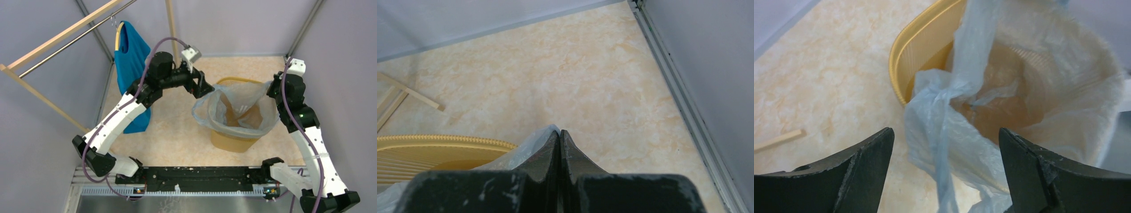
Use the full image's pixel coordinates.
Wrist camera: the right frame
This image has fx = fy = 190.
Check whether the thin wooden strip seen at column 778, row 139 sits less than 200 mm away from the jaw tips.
no
